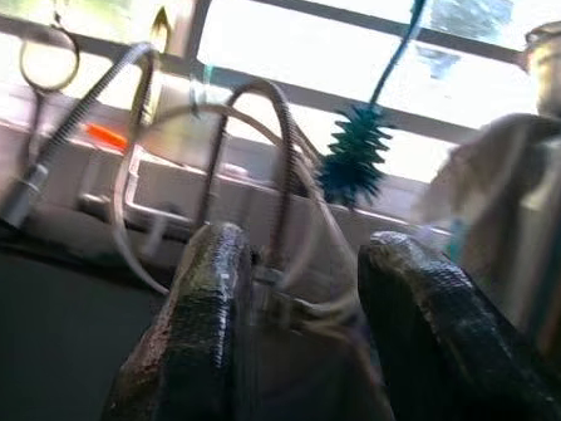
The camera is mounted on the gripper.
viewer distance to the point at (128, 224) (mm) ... 554
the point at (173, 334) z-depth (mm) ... 64
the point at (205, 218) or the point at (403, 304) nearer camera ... point at (403, 304)
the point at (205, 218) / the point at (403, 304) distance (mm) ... 499
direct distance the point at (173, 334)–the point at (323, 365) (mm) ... 516
